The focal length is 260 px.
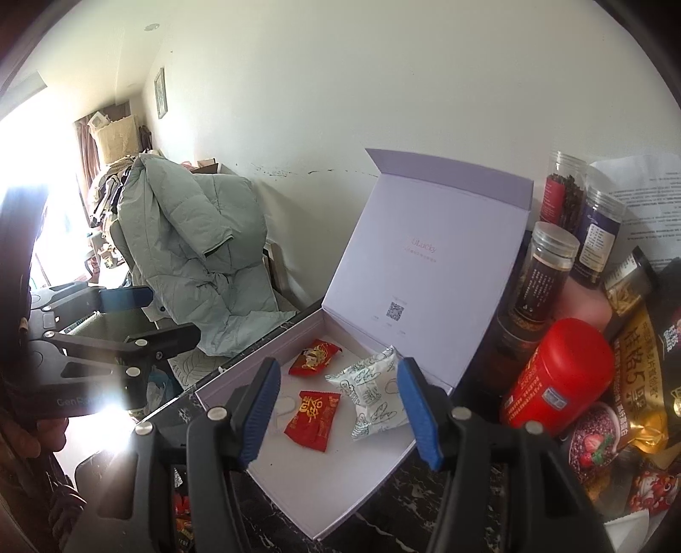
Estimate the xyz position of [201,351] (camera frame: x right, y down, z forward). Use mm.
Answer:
(-431, 180, 736)

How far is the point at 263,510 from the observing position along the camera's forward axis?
21.0 cm

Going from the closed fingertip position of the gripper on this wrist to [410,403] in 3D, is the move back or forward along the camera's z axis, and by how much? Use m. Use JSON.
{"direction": "back", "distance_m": 0.034}

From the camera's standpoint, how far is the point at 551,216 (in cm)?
24.6

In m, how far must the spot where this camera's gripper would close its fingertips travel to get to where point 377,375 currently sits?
0.172

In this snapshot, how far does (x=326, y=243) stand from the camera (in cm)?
71.3

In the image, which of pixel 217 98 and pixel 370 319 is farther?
pixel 217 98

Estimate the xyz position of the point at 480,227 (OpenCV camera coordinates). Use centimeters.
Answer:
(16.8, -7.9, 27.0)

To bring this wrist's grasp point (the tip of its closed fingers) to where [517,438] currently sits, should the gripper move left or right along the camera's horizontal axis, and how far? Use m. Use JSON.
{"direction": "right", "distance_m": 0.058}

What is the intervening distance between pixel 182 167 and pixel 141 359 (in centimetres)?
86.0

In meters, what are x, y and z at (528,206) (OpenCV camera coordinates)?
(0.217, -0.100, 0.228)

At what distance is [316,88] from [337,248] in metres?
0.420

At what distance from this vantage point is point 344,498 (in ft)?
0.729

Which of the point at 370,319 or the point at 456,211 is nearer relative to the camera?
the point at 456,211

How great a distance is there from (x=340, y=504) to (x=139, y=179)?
37.81 inches

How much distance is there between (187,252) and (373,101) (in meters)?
0.660

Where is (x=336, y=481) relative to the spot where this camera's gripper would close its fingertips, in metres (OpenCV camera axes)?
(-0.004, 0.173, 0.109)

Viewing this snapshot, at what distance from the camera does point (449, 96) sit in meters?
0.300

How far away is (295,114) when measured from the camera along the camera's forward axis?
1.792ft

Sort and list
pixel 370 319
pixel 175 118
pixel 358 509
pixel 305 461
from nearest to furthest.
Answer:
pixel 358 509
pixel 305 461
pixel 370 319
pixel 175 118

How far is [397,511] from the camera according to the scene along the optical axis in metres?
0.205

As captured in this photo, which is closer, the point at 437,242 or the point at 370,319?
the point at 437,242

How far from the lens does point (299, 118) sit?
1.787ft

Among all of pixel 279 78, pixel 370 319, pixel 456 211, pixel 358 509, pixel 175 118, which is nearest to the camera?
pixel 358 509

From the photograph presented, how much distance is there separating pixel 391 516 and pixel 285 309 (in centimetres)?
77.2

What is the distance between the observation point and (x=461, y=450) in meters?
0.060

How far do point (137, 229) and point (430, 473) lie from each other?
0.856 metres
